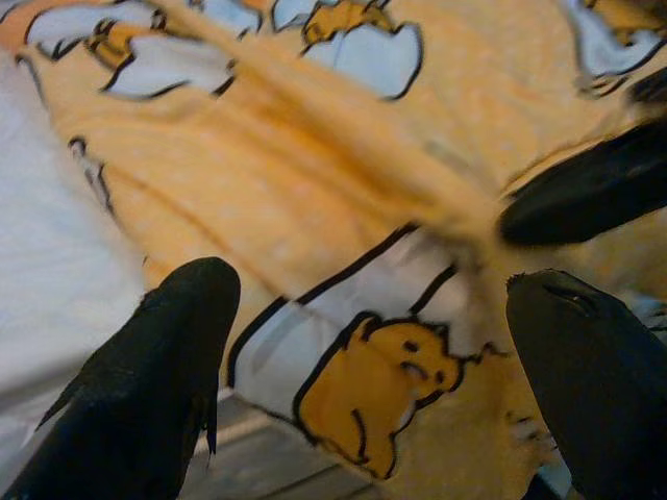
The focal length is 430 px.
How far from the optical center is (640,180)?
0.158 metres

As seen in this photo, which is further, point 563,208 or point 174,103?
point 174,103

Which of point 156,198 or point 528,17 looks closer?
point 156,198

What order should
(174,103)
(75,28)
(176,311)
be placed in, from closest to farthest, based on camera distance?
1. (176,311)
2. (174,103)
3. (75,28)

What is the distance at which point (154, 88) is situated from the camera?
1.134ft

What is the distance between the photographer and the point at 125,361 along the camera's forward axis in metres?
0.062

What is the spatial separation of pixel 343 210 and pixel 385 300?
0.223 ft

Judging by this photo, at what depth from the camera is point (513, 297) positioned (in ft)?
0.322

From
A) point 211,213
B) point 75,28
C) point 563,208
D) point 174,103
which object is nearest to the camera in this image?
point 563,208

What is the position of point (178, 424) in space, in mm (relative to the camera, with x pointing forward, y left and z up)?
(69, 26, -28)

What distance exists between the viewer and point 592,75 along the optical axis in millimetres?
360

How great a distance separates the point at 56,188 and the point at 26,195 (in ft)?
0.088

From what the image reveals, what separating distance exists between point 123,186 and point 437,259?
0.226m

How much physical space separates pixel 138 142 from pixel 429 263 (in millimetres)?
230

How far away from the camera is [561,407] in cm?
7.8

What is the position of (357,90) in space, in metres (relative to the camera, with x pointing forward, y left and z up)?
(0.370, -0.017, 0.139)

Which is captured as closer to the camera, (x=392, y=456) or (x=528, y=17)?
(x=392, y=456)

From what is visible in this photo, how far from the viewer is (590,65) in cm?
36.8

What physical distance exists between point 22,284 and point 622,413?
369 millimetres

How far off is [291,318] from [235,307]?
0.579ft

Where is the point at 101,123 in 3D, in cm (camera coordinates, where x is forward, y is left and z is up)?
(33.0, 18.4, 9.8)

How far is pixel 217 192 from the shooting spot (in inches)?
11.36

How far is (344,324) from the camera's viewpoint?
0.926ft
